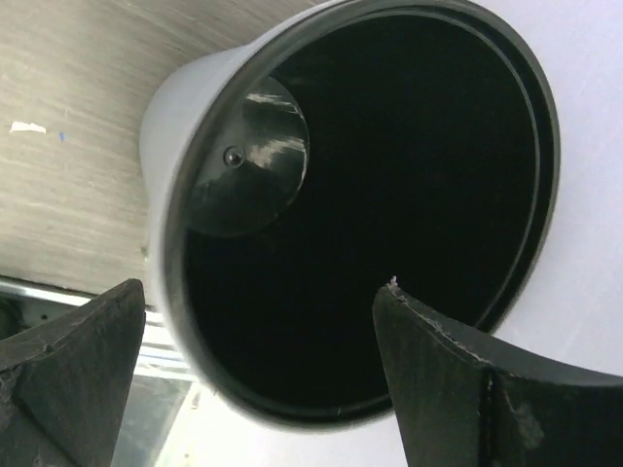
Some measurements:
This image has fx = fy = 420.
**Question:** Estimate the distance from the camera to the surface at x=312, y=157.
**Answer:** about 47.6cm

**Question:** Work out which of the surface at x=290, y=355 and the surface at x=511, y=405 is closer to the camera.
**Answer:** the surface at x=511, y=405

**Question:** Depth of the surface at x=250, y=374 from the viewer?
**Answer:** about 23.7cm

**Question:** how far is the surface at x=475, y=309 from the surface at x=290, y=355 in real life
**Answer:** about 13.1cm

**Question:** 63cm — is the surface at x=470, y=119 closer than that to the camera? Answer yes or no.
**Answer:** yes

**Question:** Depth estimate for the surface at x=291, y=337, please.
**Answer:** about 31.0cm

